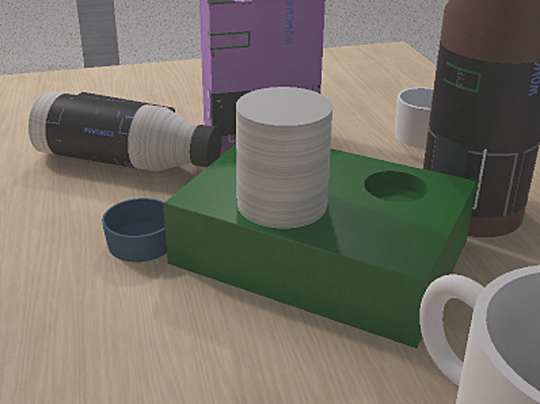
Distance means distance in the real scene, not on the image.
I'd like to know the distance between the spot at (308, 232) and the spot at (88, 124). About 209 mm
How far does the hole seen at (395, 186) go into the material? About 11 mm
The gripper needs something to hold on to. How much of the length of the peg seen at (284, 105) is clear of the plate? About 61 mm
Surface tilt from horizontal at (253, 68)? About 90 degrees
